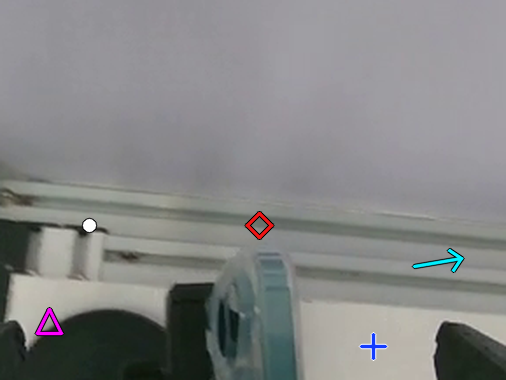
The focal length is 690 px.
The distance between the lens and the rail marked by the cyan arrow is 48.6 cm.
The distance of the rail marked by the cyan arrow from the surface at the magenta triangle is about 28.3 cm.
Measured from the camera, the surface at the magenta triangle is 41.1 cm away.
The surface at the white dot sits 45.8 cm from the camera.
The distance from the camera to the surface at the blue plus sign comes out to 43.5 cm.
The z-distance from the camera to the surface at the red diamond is 47.7 cm.
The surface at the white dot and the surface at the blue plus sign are 20.3 cm apart.
